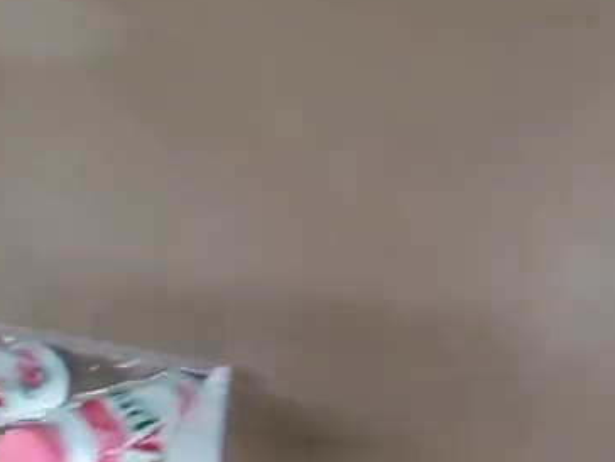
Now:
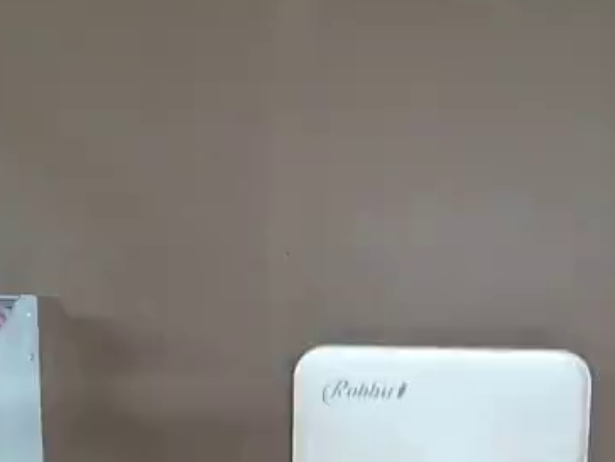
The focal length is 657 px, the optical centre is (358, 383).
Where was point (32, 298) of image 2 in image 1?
[226, 371]
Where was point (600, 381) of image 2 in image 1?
out of view
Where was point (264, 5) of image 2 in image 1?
[580, 27]
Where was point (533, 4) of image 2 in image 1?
out of view
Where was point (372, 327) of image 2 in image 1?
out of view
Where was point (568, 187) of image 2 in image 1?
out of view
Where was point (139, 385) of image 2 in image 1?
out of view
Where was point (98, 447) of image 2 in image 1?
out of view
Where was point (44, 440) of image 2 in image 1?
out of view
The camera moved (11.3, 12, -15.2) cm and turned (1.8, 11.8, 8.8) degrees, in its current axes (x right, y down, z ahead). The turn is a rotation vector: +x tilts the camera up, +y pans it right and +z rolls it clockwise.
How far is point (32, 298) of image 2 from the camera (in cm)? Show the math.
Same point in image 1: (226, 371)
Lens distortion: small
With the camera's turn undone = (226, 371) rotated by (-1.8, -11.8, -8.8) degrees = (79, 424)
Parallax in y = 424 - 298 = 126 px
Pixels from centre = 424 - 383 = 41 px
Depth = (focal length * move down - pixels from centre * move ahead) / parallax = (657 * 12 - 41 * (-15.2)) / 126 = (7884 - (-623.2)) / 126 = 8507.2 / 126 = 67.5 cm
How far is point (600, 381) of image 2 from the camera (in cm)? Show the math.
Same point in image 1: out of view, so can't triangulate
Depth ≈ 68.2 cm
